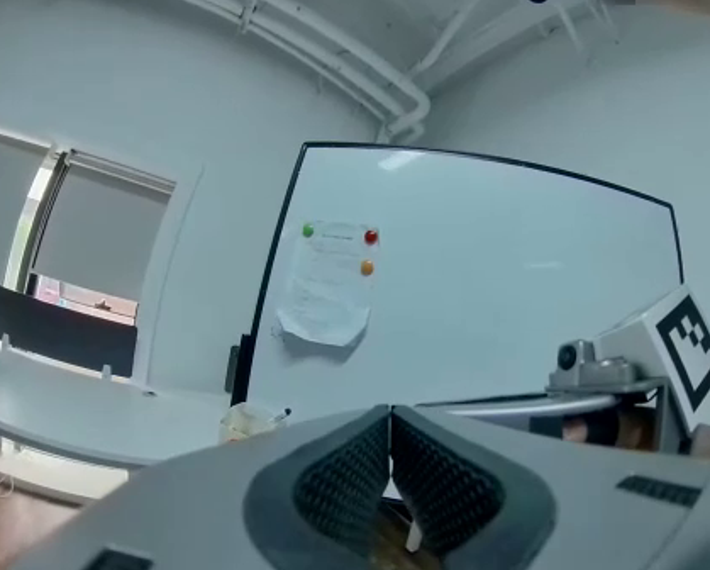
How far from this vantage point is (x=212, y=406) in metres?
1.018

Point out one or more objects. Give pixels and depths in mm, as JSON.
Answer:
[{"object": "holder", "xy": [248, 419], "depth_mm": 560}]

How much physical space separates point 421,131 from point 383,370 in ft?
6.300

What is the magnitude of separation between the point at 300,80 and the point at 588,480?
2.101m

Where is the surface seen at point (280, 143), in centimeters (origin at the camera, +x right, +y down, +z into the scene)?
(-47.0, -85.6, 142.8)

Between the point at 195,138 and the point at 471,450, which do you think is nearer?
the point at 471,450

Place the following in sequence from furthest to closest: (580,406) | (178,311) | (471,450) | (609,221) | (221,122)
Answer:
(221,122), (178,311), (609,221), (580,406), (471,450)

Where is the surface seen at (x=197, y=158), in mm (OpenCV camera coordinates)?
(-851, -658, 1188)

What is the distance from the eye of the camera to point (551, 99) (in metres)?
1.038

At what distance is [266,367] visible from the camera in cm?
60.8

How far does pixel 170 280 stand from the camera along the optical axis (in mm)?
1127

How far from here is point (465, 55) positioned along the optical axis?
145.7 cm

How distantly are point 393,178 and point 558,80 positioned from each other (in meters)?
1.508

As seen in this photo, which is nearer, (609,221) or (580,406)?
(580,406)

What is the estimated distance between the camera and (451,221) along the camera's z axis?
57.9 centimetres

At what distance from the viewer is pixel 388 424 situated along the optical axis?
0.331ft

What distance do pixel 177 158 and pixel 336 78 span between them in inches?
44.39

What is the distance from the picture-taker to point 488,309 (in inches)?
20.66
